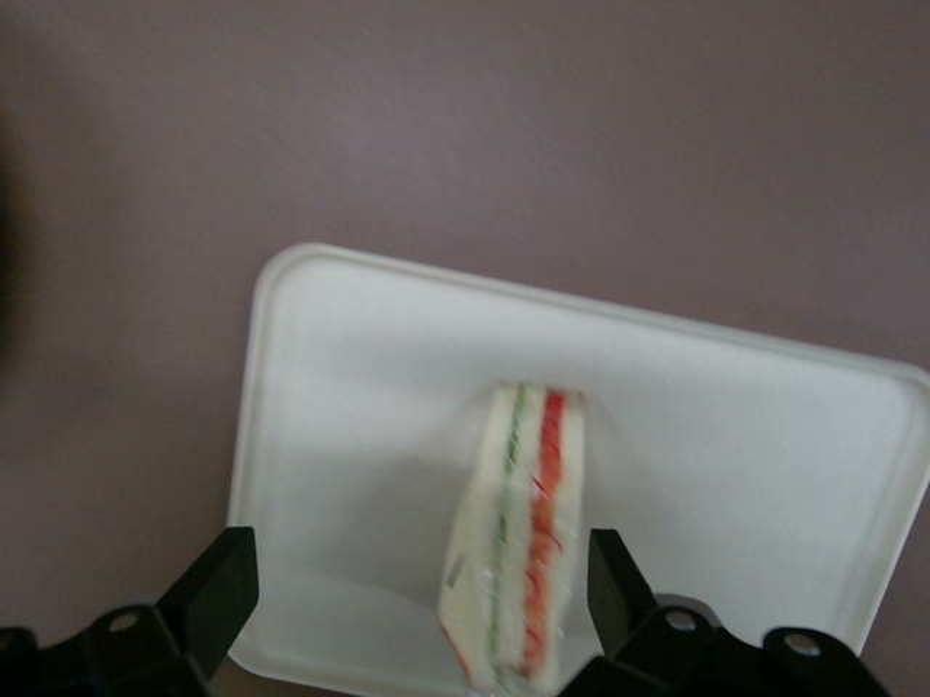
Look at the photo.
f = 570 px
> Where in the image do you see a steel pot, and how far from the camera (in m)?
Can't see any steel pot
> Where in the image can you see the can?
No can in view
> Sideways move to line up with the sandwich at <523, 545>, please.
Right 0.039m
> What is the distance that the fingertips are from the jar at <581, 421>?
Not in frame
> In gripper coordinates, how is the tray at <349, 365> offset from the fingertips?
Left 0.053m, then up 0.022m, then forward 0.156m
